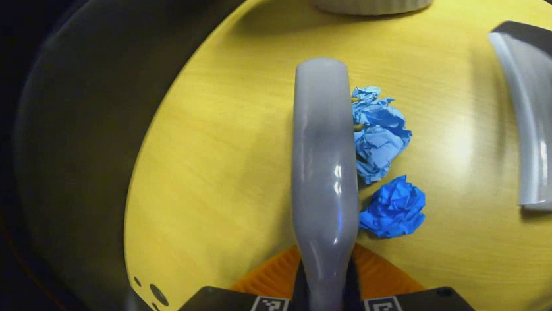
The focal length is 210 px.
Estimate the real-world distance between point <469, 178> and the yellow desktop at <223, 161>. Report lengths in m. Leave out the unit.
0.204
Point <405, 84> is how far from the camera in m? Leave out the unit.
0.134
How far do you reckon point <207, 255> is from point <446, 115> in m? Leave out the unit.
0.254
In terms of depth, which comes first from the camera: point <446, 115> or the yellow desktop at <223, 161>?
point <446, 115>
